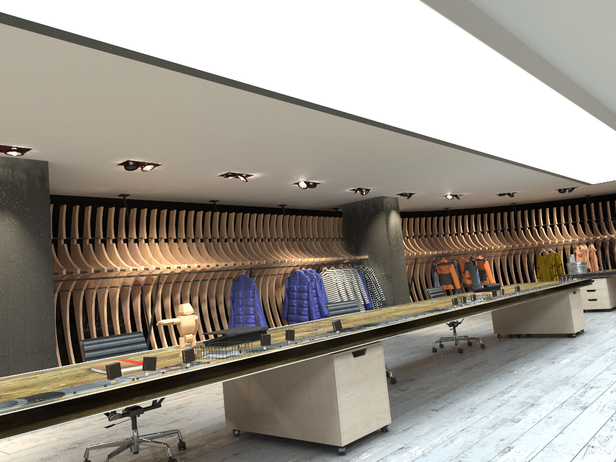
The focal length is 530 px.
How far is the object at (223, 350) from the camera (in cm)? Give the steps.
Endpoints: (195, 353), (252, 347)
True size ≈ 31.4 cm
Apparent size = √((252 - 195)² + (353 - 347)²) = 57 px
Distance from the camera = focal length × true size / apparent size = 530 × 31.4 / 57 = 292.0 cm
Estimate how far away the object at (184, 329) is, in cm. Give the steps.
Endpoints: (157, 322), (181, 356)
True size ≈ 24.0 cm
Apparent size = √((181 - 157)² + (356 - 322)²) = 42 px
Distance from the camera = focal length × true size / apparent size = 530 × 24.0 / 42 = 302.9 cm
